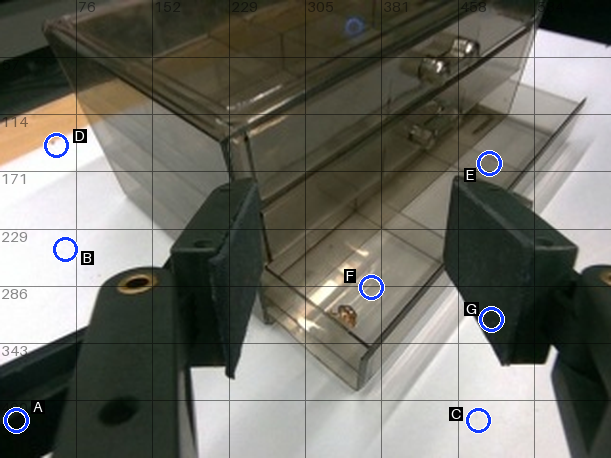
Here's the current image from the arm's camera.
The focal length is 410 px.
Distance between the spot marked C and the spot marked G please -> 9.3 centimeters
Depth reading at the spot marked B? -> 23.1 centimeters
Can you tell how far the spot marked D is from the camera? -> 29.8 centimeters
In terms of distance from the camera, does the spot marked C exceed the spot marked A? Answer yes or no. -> Yes
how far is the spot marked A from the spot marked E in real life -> 26.2 centimeters
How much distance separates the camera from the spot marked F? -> 19.9 centimeters
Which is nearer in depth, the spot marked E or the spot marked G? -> The spot marked G
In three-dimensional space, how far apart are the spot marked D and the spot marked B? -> 10.7 centimeters
